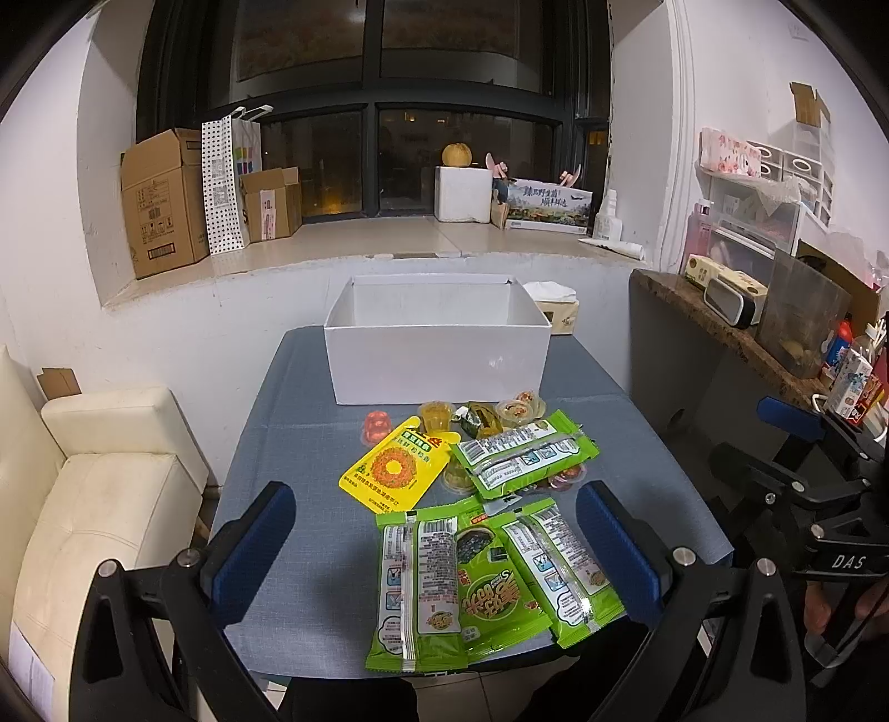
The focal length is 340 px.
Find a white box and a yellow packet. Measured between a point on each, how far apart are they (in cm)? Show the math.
White box: at (409, 337), depth ≈ 40.4 cm
Yellow packet: at (396, 472), depth ≈ 35.4 cm
Difference across the image ≈ 15.0 cm
Depth difference = 40.4 - 35.4 = 5.0 cm
Straight-line distance = sqrt(difference across the image^2 + depth difference^2) = sqrt(15.0^2 + 5.0^2) = 15.8 cm
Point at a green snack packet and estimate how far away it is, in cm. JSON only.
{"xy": [418, 622], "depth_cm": 21.5}
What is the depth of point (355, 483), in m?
0.350
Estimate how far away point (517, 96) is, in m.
0.859
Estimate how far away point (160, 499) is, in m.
0.578
